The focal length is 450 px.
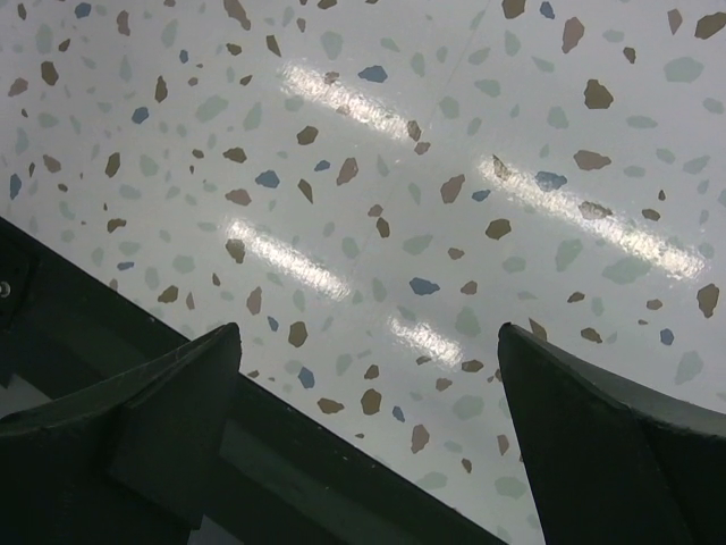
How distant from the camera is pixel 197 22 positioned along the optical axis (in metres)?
0.326

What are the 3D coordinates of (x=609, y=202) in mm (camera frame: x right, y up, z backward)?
(143, 46, -267)

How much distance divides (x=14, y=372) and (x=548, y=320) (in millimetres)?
434

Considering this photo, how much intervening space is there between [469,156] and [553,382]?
21.0 centimetres

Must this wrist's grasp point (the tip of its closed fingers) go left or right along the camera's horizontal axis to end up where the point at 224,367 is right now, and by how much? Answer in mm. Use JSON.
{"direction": "left", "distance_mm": 42}

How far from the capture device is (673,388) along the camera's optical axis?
26.5 centimetres

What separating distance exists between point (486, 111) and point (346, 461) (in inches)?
9.99

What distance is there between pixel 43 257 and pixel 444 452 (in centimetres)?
36.0

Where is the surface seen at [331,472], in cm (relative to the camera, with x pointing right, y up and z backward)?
(-2.9, -13.8, -31.7)

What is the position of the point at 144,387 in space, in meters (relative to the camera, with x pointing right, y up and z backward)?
(-0.046, -0.022, -0.089)

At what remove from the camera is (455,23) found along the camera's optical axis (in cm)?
28.3

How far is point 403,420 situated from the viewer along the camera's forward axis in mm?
306

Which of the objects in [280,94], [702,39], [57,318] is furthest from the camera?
[57,318]

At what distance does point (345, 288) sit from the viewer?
31.0 centimetres

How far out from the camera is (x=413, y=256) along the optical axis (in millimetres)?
298

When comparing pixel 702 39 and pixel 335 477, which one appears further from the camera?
pixel 335 477

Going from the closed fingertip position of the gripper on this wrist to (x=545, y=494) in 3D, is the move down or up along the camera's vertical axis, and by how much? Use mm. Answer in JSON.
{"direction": "down", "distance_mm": 35}

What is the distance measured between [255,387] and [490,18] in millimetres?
297

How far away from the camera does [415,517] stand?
304mm

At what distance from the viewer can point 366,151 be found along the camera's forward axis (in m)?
0.301

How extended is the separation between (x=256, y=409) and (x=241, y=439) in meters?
0.027

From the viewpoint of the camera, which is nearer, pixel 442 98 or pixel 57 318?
pixel 442 98

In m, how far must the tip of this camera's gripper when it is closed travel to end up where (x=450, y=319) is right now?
0.155

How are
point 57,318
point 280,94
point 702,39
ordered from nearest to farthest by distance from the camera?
point 702,39 < point 280,94 < point 57,318

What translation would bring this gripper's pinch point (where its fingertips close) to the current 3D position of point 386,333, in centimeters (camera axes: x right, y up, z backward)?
(1.1, -1.9, -15.6)

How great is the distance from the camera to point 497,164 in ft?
0.924
